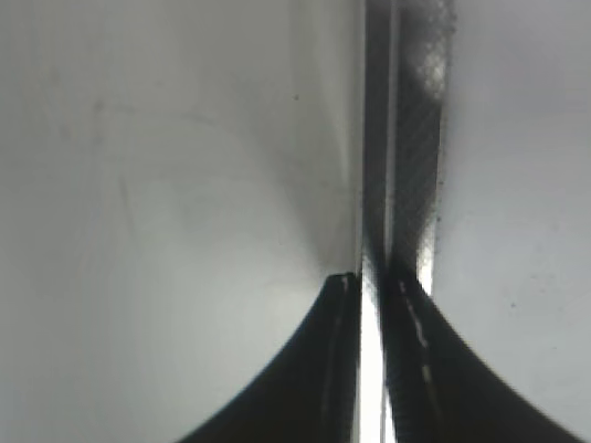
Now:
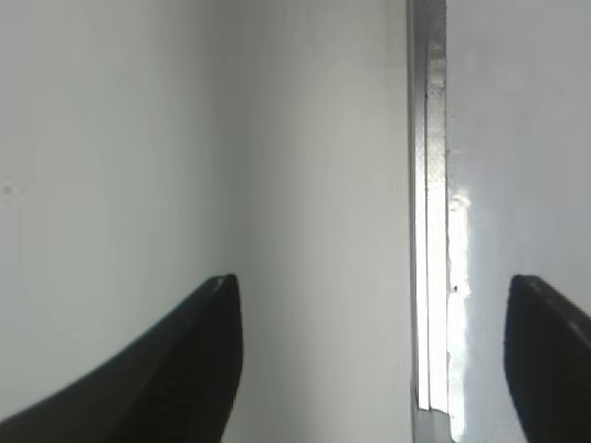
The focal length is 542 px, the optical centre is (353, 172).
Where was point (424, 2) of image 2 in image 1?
[432, 184]
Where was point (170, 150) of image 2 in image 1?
out of view
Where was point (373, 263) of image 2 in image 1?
out of view
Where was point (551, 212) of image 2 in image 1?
out of view
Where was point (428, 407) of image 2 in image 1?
out of view
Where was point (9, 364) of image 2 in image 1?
out of view
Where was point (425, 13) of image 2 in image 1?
[433, 206]
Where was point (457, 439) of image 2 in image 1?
out of view
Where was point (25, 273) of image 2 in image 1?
out of view
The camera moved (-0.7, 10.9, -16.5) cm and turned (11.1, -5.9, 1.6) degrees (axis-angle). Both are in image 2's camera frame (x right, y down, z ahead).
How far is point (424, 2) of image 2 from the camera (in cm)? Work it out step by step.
In image 1: (432, 184)
Lens distortion: small
Corrected for the turn = (432, 184) rotated by (-11.1, 5.9, -1.6) degrees = (495, 289)
Parallax in y = 289 - 2 = 287 px
Pixels from centre = 289 - 172 = 117 px
Depth = (focal length · move down - pixels from centre · move ahead) / parallax = (542 · 10.9 - 117 · (-16.5)) / 287 = (5907.8 - (-1930.5)) / 287 = 7838.3 / 287 = 27.3 cm
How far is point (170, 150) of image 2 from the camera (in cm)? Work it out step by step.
In image 1: out of view, so can't triangulate
Estimated depth ≈ 29.4 cm
